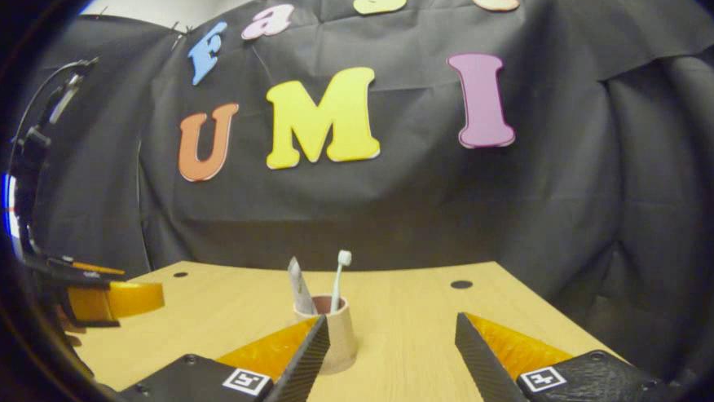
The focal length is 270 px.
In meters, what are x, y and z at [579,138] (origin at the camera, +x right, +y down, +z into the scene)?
(0.619, -0.208, 0.522)

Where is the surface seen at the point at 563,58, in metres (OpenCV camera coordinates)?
(0.618, -0.517, 0.500)

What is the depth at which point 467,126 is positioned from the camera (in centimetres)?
60.4

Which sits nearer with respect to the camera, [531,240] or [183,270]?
[531,240]

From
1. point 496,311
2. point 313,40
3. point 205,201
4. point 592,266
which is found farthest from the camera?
point 205,201

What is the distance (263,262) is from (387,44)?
2.933 feet

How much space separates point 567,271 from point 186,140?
146.0cm

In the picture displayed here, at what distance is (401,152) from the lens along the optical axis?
66.4 centimetres

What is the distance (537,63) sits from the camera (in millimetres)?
535

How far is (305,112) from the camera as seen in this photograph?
740 mm

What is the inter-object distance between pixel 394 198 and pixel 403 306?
1.039 ft

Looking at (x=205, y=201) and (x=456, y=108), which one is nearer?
(x=456, y=108)

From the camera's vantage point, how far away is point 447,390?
0.759 ft

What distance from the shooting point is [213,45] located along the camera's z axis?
0.86 m

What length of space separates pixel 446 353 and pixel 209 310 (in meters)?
0.51

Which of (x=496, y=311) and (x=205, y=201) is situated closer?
(x=496, y=311)

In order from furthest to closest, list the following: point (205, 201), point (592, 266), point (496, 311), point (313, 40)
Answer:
point (205, 201) > point (313, 40) > point (592, 266) > point (496, 311)

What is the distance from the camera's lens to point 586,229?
20.86 inches

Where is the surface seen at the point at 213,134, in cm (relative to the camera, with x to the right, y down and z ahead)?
(-54.4, -27.5, 84.8)

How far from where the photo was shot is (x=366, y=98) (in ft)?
2.25

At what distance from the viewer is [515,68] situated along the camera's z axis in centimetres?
55.5

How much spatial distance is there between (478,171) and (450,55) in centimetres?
40.1

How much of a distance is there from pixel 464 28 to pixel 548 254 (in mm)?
827
